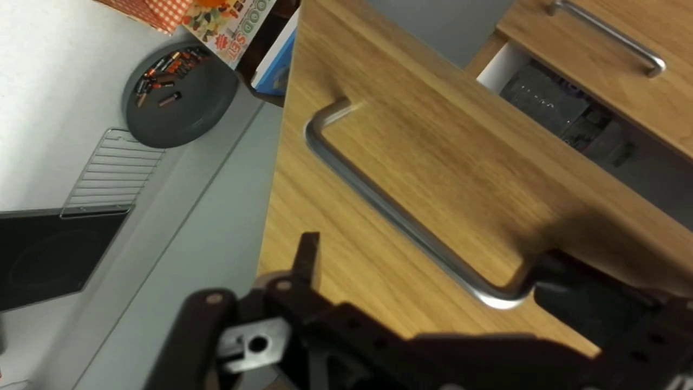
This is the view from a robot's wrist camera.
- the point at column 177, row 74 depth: 79 cm
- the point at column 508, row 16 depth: 39 cm
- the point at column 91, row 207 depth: 87 cm
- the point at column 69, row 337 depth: 112 cm
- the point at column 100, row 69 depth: 67 cm
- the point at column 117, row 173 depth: 86 cm
